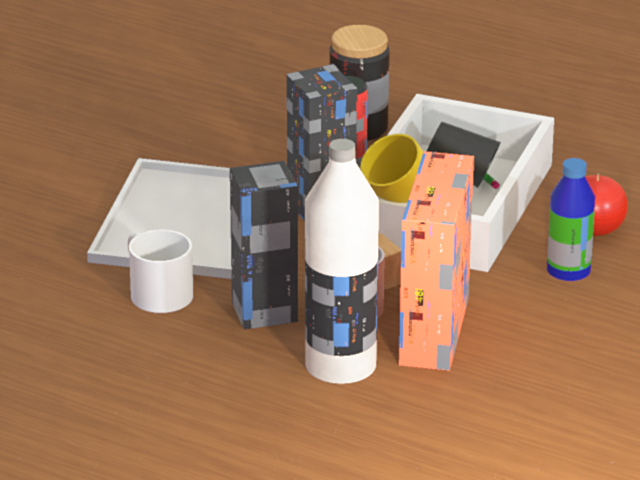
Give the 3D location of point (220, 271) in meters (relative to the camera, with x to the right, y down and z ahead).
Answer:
(-0.130, 0.041, 3.543)

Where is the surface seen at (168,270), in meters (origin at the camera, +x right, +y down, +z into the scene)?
(-0.192, 0.039, 3.445)

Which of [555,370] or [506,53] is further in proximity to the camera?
[506,53]

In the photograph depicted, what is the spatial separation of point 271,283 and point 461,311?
0.24 metres

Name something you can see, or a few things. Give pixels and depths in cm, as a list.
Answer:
- box [264, 244]: 338.4 cm

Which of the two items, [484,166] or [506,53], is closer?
[484,166]

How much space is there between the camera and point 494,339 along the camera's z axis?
342.5 cm

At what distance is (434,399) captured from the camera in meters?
3.31

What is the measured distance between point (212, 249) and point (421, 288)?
39.8 centimetres

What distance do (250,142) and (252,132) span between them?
1.15 inches

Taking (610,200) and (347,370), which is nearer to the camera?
(347,370)

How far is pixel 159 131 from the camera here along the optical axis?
12.733 ft

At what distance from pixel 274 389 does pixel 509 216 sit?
47.4cm

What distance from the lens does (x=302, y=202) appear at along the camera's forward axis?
3.66m

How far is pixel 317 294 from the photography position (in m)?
3.29

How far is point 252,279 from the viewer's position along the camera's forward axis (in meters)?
3.41

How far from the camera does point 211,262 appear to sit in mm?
3574

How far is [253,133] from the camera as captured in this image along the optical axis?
387.7 cm
